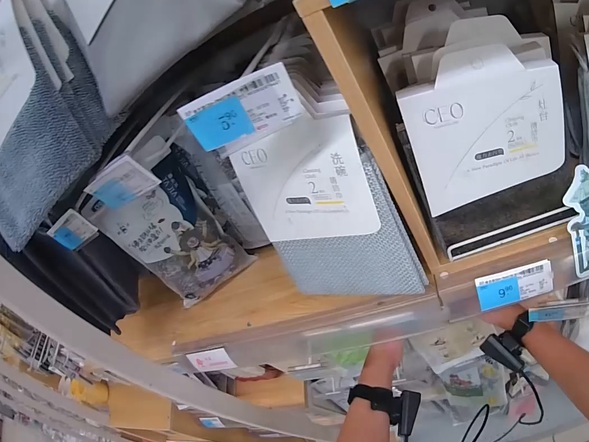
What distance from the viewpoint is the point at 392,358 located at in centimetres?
45.8

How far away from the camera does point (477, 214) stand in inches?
11.75

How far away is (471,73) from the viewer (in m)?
0.23

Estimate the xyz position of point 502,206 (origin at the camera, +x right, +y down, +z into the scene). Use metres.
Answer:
(0.197, -0.017, 0.288)

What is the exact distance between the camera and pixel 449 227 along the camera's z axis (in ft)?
1.02

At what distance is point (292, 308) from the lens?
1.376 feet

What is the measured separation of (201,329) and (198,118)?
0.36 meters

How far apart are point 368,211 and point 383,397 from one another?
0.986 ft

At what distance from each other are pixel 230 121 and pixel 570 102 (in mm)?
353

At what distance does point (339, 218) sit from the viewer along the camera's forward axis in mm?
295

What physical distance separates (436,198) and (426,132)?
0.224 ft

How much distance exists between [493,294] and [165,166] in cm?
40.6

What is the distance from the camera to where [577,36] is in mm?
199

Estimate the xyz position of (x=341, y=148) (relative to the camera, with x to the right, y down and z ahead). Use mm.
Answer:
(33, -54, 251)

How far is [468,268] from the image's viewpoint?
12.83 inches

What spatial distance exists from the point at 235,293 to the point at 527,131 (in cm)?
42.7

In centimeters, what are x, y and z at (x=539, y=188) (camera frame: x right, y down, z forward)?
(22.7, -3.5, 26.5)

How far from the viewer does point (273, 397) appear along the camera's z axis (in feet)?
2.46
